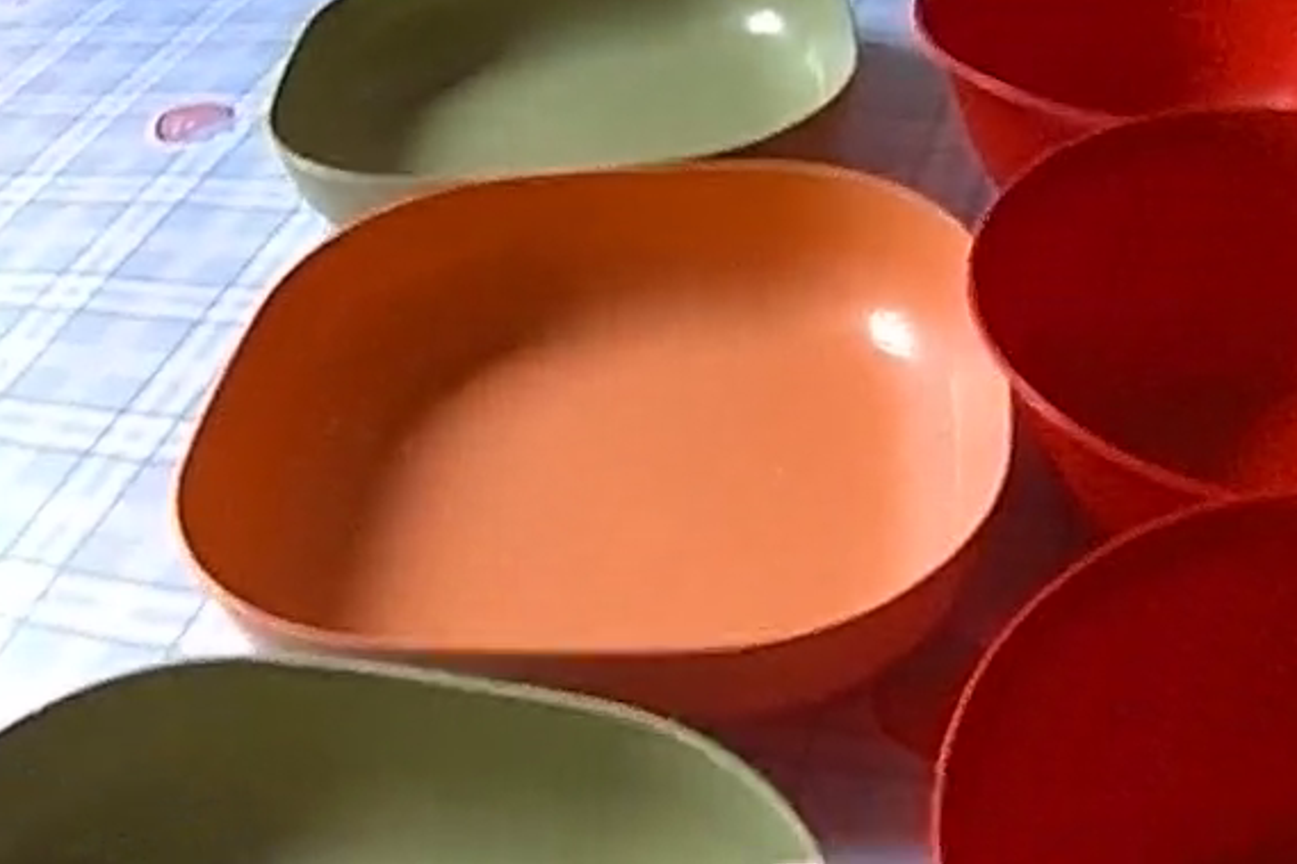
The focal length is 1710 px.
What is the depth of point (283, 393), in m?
0.337
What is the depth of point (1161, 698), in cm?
22.3
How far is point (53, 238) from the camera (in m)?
0.451
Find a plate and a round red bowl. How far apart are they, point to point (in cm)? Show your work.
Plate: at (689, 39), depth ~ 46.7 cm
Round red bowl: at (1056, 28), depth ~ 39.7 cm
Difference across the image ~ 8.6 cm
Depth difference = 46.7 - 39.7 = 7.0 cm
Total distance = sqrt(difference across the image**2 + depth difference**2) = sqrt(8.6**2 + 7.0**2) = 11.1 cm
